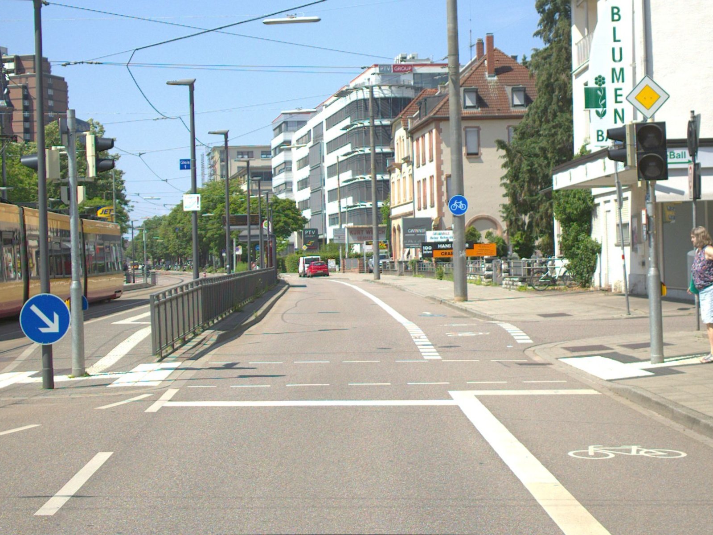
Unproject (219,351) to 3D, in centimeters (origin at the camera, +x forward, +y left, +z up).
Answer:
(2440, 219, -133)

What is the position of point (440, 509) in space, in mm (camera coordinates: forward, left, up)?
(9511, -523, -1494)

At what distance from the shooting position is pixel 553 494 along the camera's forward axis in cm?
1018

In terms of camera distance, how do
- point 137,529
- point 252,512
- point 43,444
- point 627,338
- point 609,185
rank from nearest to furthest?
1. point 137,529
2. point 252,512
3. point 43,444
4. point 627,338
5. point 609,185

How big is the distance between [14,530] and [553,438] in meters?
5.75

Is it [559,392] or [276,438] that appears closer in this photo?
[276,438]

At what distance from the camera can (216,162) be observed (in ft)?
94.3

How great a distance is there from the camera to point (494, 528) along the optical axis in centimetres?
896

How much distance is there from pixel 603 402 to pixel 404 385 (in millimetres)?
2934

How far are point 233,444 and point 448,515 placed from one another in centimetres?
379

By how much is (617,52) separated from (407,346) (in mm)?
18697

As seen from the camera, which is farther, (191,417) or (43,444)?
(191,417)

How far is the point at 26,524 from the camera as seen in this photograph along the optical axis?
8.92m

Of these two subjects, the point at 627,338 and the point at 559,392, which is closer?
the point at 559,392

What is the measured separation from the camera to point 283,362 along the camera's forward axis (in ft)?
72.8

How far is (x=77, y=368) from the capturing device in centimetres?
2219

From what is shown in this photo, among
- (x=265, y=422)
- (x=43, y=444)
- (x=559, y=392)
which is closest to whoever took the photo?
(x=43, y=444)

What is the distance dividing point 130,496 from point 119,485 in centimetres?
47

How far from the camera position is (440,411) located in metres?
15.5

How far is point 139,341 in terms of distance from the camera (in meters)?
25.7

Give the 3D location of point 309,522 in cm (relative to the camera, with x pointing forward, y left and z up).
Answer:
(909, 28, -151)

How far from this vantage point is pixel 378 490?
10.3 meters

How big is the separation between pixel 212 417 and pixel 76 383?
16.4 ft
